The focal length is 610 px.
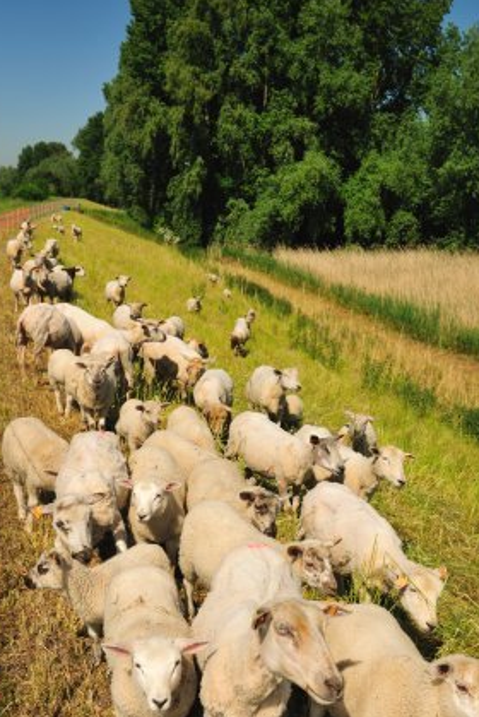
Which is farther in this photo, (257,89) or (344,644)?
(257,89)

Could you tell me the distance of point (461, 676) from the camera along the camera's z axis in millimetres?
3840

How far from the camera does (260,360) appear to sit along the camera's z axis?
53.1ft

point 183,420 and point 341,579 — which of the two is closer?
point 341,579

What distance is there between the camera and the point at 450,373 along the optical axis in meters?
16.4

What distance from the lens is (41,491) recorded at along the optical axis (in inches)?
314

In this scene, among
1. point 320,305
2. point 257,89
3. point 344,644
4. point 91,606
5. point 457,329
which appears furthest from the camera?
point 257,89

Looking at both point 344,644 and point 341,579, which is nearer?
point 344,644

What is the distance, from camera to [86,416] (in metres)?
10.4

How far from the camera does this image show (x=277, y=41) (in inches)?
1765

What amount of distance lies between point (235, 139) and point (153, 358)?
3435 cm

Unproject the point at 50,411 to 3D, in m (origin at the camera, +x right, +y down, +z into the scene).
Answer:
(-3.45, 0.98, 11.11)

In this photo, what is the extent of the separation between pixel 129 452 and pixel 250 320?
29.1 ft

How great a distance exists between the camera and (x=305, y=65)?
44144 mm

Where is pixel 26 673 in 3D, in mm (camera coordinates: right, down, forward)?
(-1885, 2786, 5267)

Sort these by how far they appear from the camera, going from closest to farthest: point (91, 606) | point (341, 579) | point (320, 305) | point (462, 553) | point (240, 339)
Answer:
1. point (91, 606)
2. point (341, 579)
3. point (462, 553)
4. point (240, 339)
5. point (320, 305)

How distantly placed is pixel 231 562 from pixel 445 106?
35.9m

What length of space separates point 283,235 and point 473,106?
14.6 m

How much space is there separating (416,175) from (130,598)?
1601 inches

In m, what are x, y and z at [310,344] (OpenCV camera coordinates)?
(2.06, -0.38, 17.88)

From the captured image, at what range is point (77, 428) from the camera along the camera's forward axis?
1066cm

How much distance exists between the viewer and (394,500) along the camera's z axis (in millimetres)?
9465

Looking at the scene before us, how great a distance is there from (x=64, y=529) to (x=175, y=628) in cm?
194
